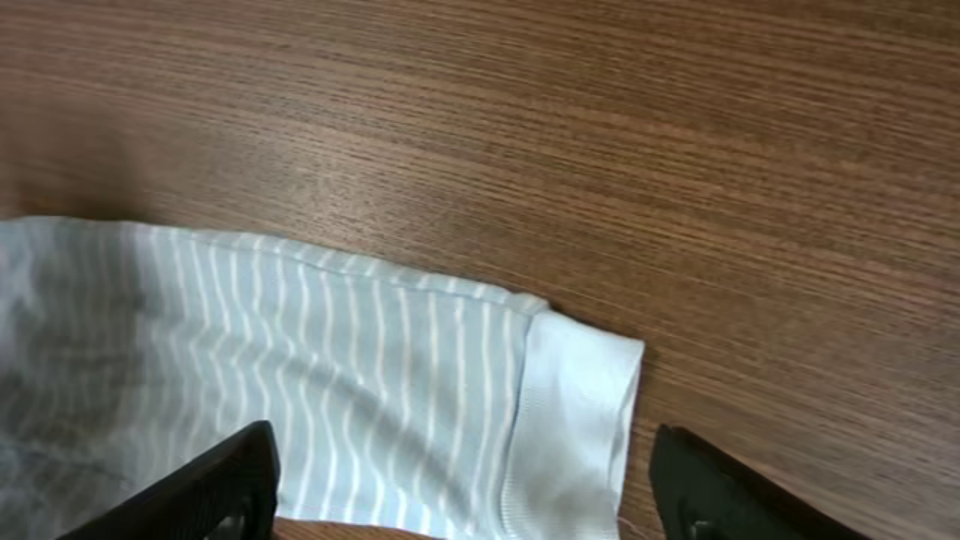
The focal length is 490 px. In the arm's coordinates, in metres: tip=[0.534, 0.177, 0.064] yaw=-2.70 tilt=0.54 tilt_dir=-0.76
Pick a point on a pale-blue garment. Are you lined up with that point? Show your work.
Pale-blue garment: pixel (441, 396)
Spot straight below the gripper: (519, 387)
Error right in the image ≈ -0.027 m
Error up in the image ≈ -0.005 m
Image right, in the arm's axes = (cos(yaw), sin(yaw)) = (cos(-2.70), sin(-2.70)) = (-0.904, -0.427)
Image up, in the arm's axes = (-sin(yaw), cos(yaw)) = (0.427, -0.904)
Move = error right · image right + error up · image up = -0.027 · (-0.904, -0.427) + (-0.005) · (0.427, -0.904) = (0.022, 0.016) m
Goal = tip + move = (0.534, 0.177) + (0.022, 0.016) = (0.556, 0.193) m
Length of the move = √(0.022² + 0.016²) = 0.027 m
Lined up (within 0.02 m)? 0.027 ≥ 0.02, so no
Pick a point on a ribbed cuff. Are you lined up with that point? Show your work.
Ribbed cuff: pixel (581, 366)
Spot straight below the gripper: (519, 387)
Error right in the image ≈ 0.020 m
Error up in the image ≈ 0.007 m
Image right, in the arm's axes = (cos(yaw), sin(yaw)) = (cos(-2.70), sin(-2.70)) = (-0.904, -0.427)
Image up, in the arm's axes = (-sin(yaw), cos(yaw)) = (0.427, -0.904)
Move = error right · image right + error up · image up = 0.020 · (-0.904, -0.427) + 0.007 · (0.427, -0.904) = (-0.015, -0.015) m
Goal = tip + move = (0.534, 0.177) + (-0.015, -0.015) = (0.519, 0.162) m
Length of the move = √((-0.015)² + (-0.015)²) = 0.021 m
Lined up (within 0.02 m)? 0.021 ≥ 0.02, so no
